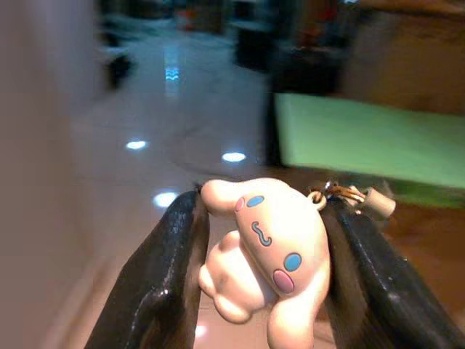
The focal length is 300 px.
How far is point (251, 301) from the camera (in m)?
0.082
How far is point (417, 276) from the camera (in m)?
0.063
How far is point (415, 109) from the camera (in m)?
0.908
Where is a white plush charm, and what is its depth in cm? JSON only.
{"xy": [272, 261], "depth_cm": 7.3}
